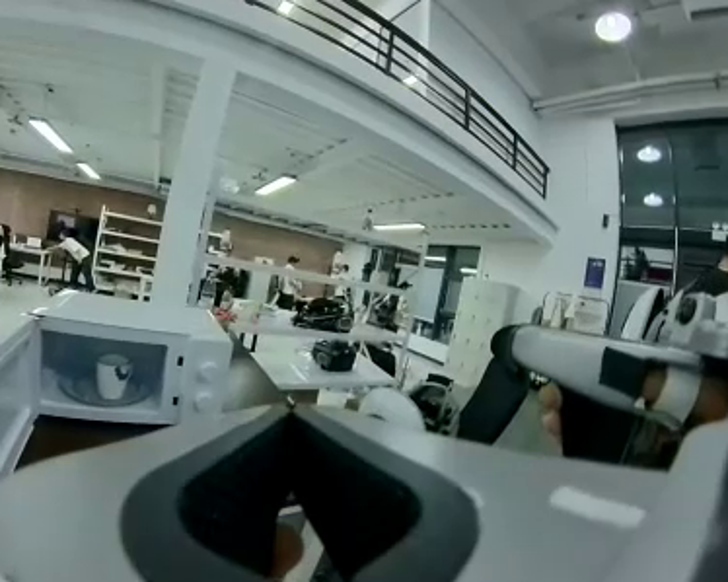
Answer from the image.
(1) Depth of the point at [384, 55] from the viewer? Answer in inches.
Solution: 87.5in
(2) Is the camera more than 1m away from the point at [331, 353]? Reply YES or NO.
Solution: YES
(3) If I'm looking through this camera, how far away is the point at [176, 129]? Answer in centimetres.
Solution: 262.9cm
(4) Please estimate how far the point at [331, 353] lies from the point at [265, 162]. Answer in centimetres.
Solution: 271.2cm
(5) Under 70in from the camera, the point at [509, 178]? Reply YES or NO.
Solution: NO
